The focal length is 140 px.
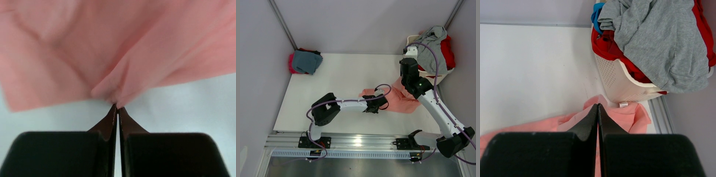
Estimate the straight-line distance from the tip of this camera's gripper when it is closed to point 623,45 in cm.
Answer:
18.7

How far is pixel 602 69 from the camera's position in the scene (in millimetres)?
459

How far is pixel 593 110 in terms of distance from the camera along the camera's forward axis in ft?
0.40

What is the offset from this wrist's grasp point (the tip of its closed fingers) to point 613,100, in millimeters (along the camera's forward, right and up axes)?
(319, 47, -20)

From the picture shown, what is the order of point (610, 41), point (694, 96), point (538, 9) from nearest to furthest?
point (610, 41)
point (694, 96)
point (538, 9)

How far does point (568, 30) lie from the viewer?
1.844 feet

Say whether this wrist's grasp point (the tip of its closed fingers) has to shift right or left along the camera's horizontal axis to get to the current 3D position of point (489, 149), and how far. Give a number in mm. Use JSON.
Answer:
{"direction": "left", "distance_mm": 24}

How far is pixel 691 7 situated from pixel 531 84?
46.2 cm

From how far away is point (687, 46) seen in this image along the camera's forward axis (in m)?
0.29

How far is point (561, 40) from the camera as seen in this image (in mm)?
535

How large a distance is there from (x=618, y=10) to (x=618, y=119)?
11.64 inches

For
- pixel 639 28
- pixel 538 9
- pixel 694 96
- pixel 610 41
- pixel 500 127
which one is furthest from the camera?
pixel 538 9

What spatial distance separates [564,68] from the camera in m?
0.49

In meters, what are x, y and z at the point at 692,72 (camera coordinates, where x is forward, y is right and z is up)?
(0.287, 0.186, 0.034)

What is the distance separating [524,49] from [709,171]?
0.69m

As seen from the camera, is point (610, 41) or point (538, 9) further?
point (538, 9)

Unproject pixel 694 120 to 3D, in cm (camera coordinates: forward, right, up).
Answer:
(45.6, 30.3, -9.9)

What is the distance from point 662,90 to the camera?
13.75 inches

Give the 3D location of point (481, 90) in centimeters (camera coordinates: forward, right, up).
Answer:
(41.4, -34.5, -0.2)

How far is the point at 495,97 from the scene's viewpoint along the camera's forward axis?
41.6cm

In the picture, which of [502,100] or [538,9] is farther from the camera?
[538,9]

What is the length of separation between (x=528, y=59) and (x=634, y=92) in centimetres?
36.2

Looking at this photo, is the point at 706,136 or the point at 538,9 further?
the point at 538,9

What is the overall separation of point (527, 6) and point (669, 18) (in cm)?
45.0

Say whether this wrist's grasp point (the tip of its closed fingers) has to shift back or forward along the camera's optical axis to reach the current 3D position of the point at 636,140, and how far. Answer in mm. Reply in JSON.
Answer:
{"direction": "back", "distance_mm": 116}

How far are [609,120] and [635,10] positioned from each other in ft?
0.88

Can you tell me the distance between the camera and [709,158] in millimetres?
417
